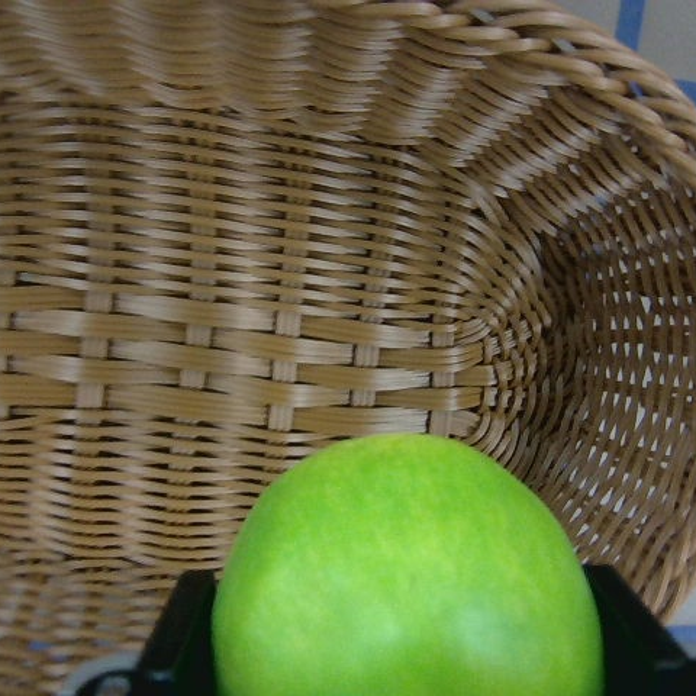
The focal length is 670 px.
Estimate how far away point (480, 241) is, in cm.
25.4
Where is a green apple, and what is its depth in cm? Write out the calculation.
Location: (396, 566)
Edges: (226, 565), (580, 565)
Apparent size = 580 - 226 = 354 px
Actual size: about 7.4 cm
Distance from the camera = focal length * actual size / apparent size = 670 * 7.4 / 354 = 14.0 cm
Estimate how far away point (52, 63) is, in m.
0.201
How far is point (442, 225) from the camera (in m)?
0.250
